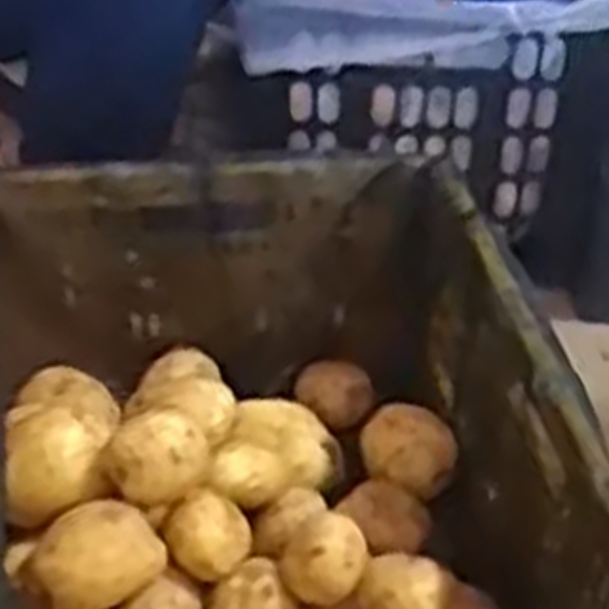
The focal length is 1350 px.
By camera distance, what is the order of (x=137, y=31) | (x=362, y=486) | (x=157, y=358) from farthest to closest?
(x=137, y=31) → (x=157, y=358) → (x=362, y=486)

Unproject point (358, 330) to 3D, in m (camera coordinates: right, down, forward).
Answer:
(0.044, 0.021, 1.099)

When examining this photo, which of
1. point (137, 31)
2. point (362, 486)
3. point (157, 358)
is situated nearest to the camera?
point (362, 486)

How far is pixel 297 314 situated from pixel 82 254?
0.577 ft

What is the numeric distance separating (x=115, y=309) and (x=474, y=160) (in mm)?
374

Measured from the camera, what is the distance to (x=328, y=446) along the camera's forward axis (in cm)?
103.4

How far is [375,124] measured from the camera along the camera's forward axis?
121.7 cm

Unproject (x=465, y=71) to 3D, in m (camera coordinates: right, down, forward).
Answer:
(0.142, -0.205, 1.193)

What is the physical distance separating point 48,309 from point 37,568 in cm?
27.0

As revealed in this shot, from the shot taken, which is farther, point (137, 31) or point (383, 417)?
point (137, 31)

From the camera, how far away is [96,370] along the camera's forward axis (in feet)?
3.60

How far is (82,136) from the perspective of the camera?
4.308 feet

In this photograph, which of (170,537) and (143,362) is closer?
(170,537)

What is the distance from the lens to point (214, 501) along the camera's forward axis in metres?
0.90

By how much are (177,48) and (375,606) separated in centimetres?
63.1

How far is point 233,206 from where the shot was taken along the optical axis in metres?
1.06

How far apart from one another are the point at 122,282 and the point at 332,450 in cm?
21.0

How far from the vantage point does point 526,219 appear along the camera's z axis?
4.191 feet

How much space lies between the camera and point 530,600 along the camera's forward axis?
2.851 ft

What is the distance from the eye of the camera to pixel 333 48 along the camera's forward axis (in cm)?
116.0

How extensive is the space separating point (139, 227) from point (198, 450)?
0.22 meters

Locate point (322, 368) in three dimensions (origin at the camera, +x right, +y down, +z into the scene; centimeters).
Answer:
(1.5, 5.2, 110.9)
